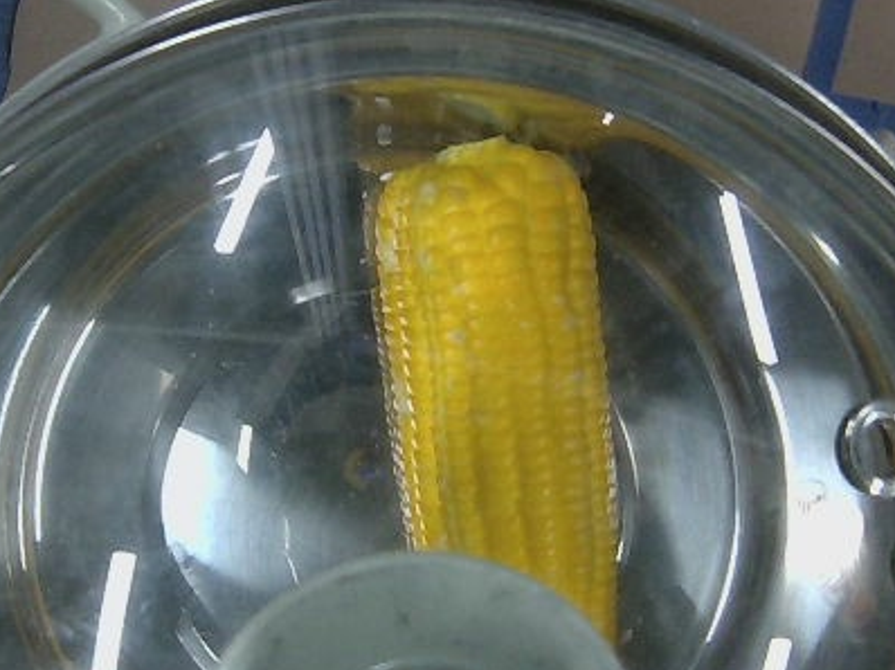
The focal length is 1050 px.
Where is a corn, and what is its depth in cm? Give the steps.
Location: (498, 394)
Edge pixels: (387, 402), (605, 383)
Size in pixels = sqrt((605 - 387)^2 + (402 - 383)^2) = 219 px
True size ≈ 4.9 cm
Distance from the camera = focal length * true size / size in pixels = 1050 * 4.9 / 219 = 23.5 cm
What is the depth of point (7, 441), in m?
0.230
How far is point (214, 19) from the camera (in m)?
0.178
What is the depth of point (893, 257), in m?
0.193
